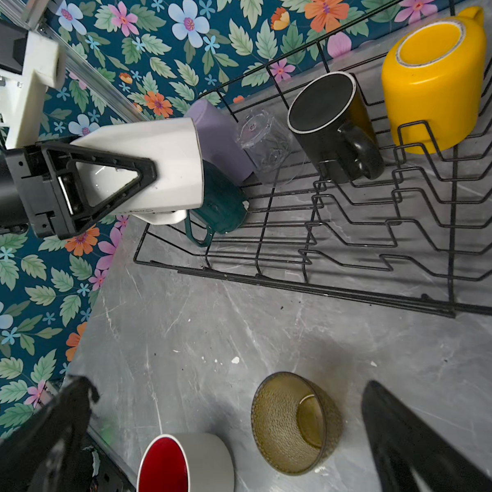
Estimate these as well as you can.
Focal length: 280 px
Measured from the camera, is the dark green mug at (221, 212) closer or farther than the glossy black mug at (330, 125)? farther
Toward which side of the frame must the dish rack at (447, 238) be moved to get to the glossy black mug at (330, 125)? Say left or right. left
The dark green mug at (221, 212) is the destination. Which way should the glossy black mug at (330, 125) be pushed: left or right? left
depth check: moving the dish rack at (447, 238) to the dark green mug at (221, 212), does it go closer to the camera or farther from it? farther
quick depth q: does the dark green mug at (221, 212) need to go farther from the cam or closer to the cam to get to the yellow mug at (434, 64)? closer
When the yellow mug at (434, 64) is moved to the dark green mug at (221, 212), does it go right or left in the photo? left
